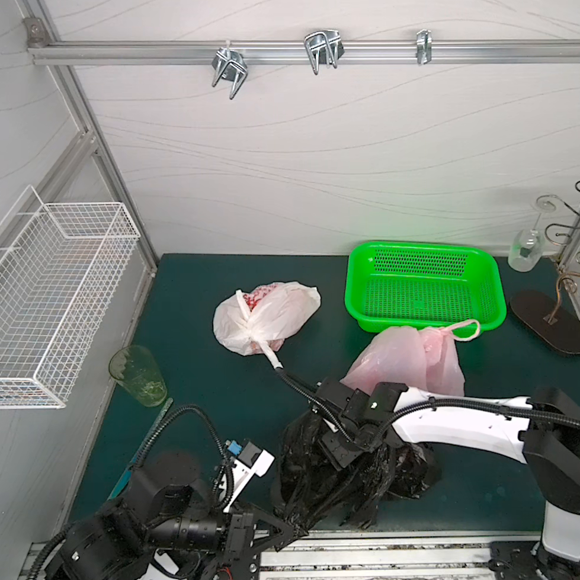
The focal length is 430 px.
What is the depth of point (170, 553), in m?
0.64
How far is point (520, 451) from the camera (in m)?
0.48
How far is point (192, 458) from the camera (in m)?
0.54
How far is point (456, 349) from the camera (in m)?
0.93
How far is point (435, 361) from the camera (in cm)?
92.5
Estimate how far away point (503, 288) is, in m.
1.05
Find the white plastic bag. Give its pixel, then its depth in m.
(256, 321), 0.951 m
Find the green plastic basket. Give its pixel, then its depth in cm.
(389, 284), 118.1 cm
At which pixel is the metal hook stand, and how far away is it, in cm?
(531, 311), 109.7 cm
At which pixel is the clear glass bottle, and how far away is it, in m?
(527, 249), 0.983 m
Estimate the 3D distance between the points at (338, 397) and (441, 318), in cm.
52.1
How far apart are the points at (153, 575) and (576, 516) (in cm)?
57.1
